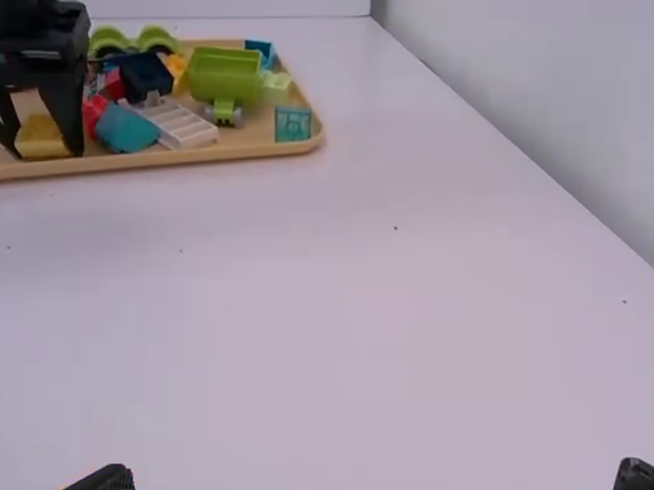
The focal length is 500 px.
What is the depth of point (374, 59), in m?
0.65
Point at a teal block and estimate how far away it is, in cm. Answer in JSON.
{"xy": [294, 122], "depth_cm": 44.8}
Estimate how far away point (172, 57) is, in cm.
51.2
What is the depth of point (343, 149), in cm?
46.4
